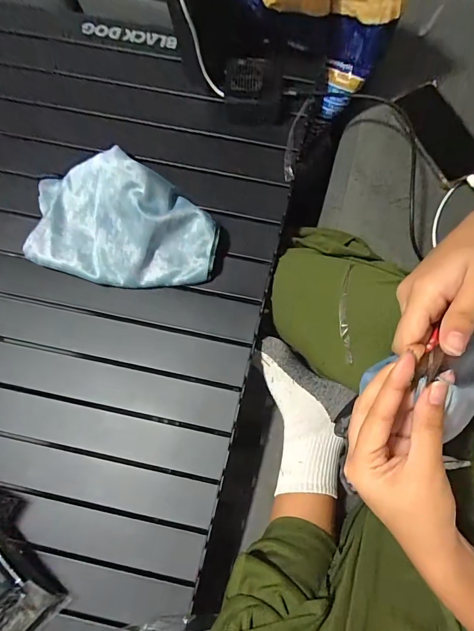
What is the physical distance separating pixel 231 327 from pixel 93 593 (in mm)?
351

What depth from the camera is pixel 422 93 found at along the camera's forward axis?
614 millimetres

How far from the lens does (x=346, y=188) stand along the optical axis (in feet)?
1.936

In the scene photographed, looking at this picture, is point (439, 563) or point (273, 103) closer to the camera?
point (439, 563)

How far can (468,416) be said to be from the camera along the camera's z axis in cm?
26.9

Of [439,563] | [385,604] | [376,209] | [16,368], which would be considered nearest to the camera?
[439,563]

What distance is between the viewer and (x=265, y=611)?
0.281 m

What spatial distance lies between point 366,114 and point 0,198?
0.553m

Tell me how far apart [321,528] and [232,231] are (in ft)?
1.297

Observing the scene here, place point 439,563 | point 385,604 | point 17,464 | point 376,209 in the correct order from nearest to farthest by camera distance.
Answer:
point 439,563 < point 385,604 < point 17,464 < point 376,209

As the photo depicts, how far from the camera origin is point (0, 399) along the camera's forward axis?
473 mm

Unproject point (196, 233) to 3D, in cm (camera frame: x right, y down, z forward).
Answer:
(-4.4, -9.1, 49.7)

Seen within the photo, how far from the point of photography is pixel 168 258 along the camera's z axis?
0.499 metres

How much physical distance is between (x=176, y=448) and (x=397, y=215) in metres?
0.457

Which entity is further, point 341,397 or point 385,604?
point 341,397

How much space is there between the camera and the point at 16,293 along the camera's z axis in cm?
53.1

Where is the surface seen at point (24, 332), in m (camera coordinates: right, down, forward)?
(-0.271, 0.036, 0.508)

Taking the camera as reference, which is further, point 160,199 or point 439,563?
point 160,199

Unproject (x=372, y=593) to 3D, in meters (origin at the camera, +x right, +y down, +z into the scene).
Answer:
(0.133, 0.272, 0.283)

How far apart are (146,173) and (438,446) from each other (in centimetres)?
42.6

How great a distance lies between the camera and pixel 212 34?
21.69 inches

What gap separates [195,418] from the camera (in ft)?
1.441

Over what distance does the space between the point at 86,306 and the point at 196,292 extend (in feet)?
0.475
